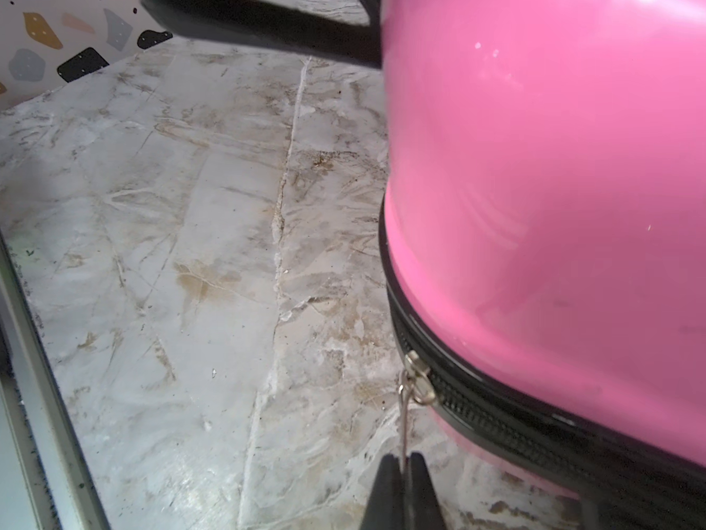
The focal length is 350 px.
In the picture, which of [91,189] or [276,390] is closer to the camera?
[276,390]

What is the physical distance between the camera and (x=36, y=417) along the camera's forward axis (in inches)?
10.08

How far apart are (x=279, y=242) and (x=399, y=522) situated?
0.244 m

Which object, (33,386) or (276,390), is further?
(33,386)

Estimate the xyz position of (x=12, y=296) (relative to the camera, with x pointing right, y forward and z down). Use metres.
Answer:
(-0.258, 0.313, 0.024)

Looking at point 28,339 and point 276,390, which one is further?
point 28,339

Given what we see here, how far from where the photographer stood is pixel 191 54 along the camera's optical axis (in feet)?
1.601

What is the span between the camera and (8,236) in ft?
1.153

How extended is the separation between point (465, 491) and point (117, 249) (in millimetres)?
315

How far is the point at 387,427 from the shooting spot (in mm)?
210

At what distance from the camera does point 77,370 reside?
26.9 centimetres

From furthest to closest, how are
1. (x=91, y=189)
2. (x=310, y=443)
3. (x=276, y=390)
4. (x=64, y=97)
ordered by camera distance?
(x=64, y=97), (x=91, y=189), (x=276, y=390), (x=310, y=443)

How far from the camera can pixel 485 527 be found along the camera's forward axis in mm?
174

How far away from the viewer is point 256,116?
39.9cm

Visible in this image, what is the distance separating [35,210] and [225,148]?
0.171 m

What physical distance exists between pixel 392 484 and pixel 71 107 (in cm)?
53.6

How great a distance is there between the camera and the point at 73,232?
343 mm

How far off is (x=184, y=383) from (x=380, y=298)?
0.455 feet

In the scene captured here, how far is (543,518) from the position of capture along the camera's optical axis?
17.1 centimetres

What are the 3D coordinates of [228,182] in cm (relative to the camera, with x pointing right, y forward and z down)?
(-11.1, 34.9, -7.1)

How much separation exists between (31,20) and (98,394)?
493 millimetres

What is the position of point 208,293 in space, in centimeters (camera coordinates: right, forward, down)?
(-10.5, 28.5, 2.0)

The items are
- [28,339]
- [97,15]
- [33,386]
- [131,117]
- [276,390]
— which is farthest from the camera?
[97,15]
